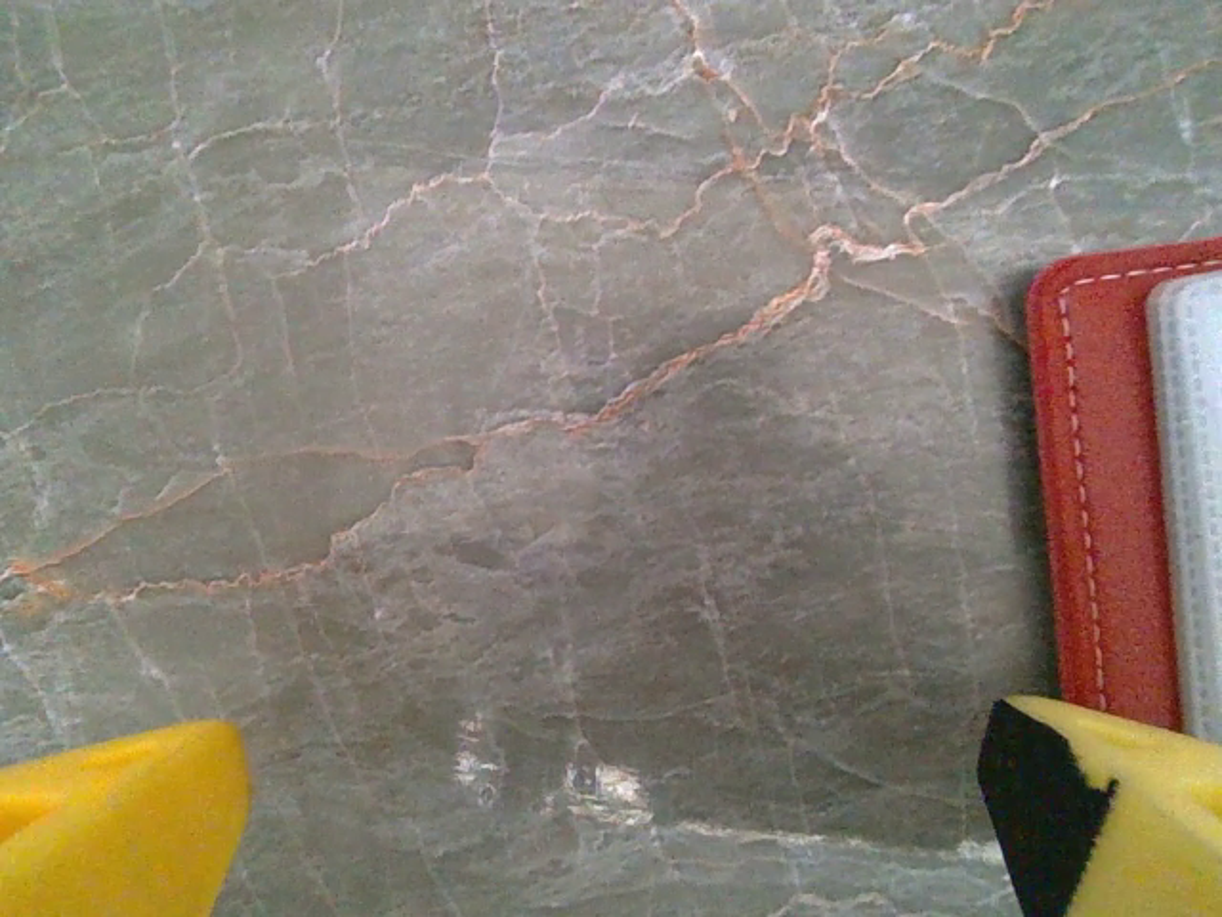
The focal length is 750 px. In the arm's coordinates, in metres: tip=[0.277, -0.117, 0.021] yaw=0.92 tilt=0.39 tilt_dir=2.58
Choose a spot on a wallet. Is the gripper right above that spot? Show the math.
Wallet: at (1093, 381)
Spot straight below the gripper: (615, 700)
Error right in the picture ≈ 0.060 m
Error up in the picture ≈ 0.043 m
Picture right, in the arm's axes = (cos(yaw), sin(yaw)) = (cos(0.92), sin(0.92)) = (0.606, 0.796)
Picture up, in the arm's axes = (-sin(yaw), cos(yaw)) = (-0.796, 0.606)
Move = error right × picture right + error up × picture up = 0.060 × (0.606, 0.796) + 0.043 × (-0.796, 0.606) = (0.002, 0.074) m
New position = tip + move = (0.277, -0.117) + (0.002, 0.074) = (0.279, -0.043) m
Length of the move = √(0.002² + 0.074²) = 0.074 m
Lined up (within 0.02 m)? 0.074 ≥ 0.02, so no
